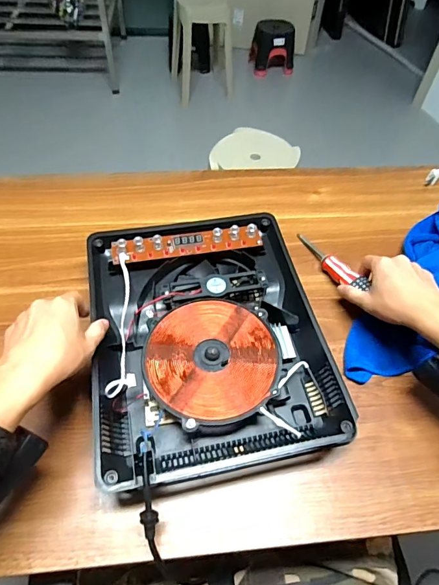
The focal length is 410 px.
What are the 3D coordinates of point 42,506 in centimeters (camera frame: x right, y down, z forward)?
(-18.5, 22.5, 42.8)

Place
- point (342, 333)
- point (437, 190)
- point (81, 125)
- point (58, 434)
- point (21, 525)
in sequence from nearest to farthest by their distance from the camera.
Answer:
point (21, 525) < point (58, 434) < point (342, 333) < point (437, 190) < point (81, 125)

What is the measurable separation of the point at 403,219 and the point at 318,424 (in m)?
0.426

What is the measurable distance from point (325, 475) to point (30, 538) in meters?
0.313

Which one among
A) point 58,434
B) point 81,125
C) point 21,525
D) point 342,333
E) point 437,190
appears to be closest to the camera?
point 21,525

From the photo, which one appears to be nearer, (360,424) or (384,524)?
(384,524)

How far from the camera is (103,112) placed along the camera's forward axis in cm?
225.2

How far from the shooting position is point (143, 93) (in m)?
2.310

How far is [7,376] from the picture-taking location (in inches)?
14.02

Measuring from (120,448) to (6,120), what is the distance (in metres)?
2.426

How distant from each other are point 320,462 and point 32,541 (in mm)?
310

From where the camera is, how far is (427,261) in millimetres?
609

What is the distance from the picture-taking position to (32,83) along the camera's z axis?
2.309m

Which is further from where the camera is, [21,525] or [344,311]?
[344,311]

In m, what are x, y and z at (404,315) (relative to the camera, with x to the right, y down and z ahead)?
(0.211, 0.027, 0.463)

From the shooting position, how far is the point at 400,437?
477 mm

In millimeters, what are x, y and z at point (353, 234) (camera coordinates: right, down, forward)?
(222, -96, 678)

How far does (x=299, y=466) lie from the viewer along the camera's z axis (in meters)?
0.456

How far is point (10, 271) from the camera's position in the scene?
0.605m

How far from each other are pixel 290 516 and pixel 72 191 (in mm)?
600

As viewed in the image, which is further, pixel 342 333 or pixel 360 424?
pixel 342 333

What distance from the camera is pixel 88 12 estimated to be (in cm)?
217.8

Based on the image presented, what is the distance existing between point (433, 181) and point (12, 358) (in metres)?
0.762
